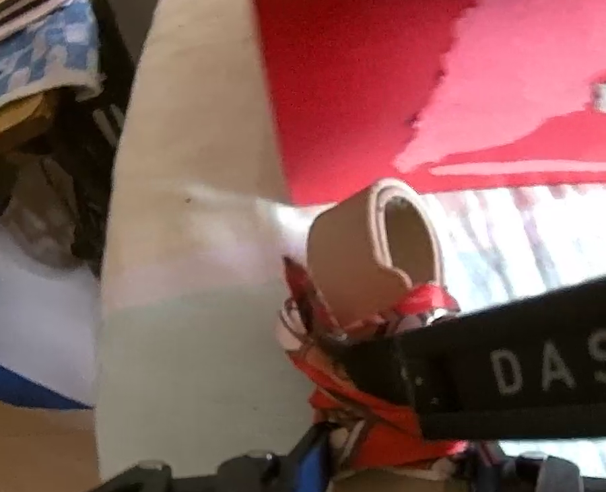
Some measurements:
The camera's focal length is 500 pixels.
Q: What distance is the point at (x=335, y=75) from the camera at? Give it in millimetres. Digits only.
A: 142
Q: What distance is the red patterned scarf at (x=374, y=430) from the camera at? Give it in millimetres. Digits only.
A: 122
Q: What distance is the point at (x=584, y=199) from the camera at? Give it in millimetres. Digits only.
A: 197
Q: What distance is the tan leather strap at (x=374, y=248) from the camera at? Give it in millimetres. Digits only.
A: 137
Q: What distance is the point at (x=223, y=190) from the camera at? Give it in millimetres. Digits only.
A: 217
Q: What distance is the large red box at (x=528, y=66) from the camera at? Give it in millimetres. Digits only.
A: 136
